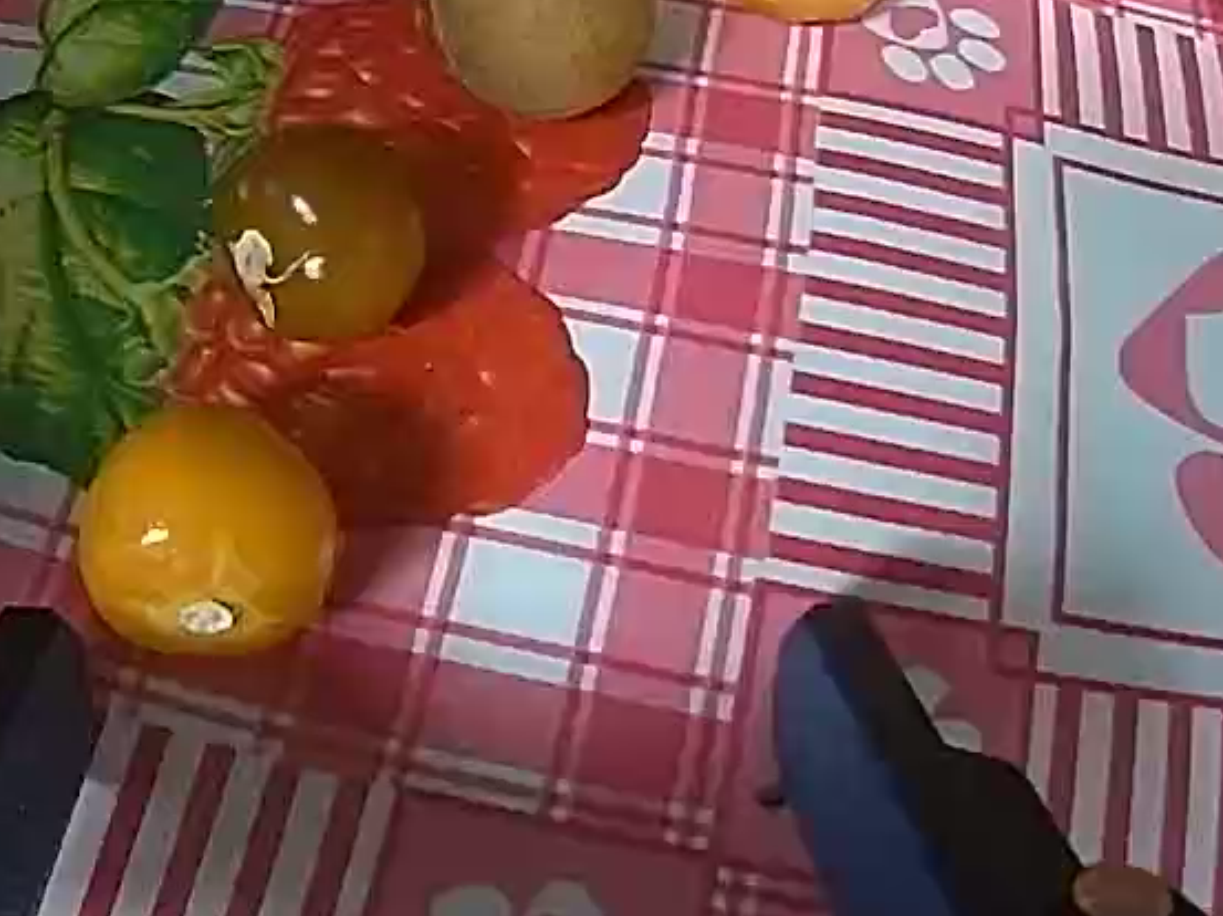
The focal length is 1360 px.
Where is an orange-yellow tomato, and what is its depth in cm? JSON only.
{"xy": [204, 523], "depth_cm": 11.5}
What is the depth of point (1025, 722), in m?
0.12
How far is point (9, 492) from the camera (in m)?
0.14
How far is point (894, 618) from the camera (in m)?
0.13
